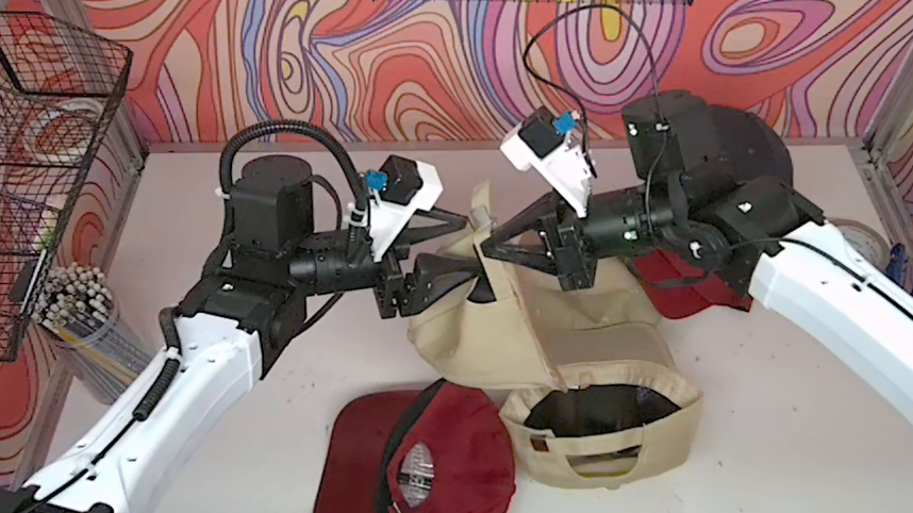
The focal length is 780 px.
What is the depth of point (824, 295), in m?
0.523
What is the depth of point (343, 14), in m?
1.095
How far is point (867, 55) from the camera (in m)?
1.148
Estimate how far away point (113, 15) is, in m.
1.077
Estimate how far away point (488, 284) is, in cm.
72.6
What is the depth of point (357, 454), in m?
0.892
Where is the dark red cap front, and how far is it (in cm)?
(427, 475), 89.0 cm
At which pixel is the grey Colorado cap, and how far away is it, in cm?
(714, 144), 60.7 cm
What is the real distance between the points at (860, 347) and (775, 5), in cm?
70.4
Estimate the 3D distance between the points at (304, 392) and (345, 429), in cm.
9.0
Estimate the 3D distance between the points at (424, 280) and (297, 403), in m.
0.380
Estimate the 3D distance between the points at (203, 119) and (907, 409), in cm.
105.5
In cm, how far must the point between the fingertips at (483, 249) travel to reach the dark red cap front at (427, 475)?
32.1
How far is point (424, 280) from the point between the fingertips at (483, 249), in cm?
7.3
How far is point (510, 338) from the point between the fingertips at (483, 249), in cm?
8.7
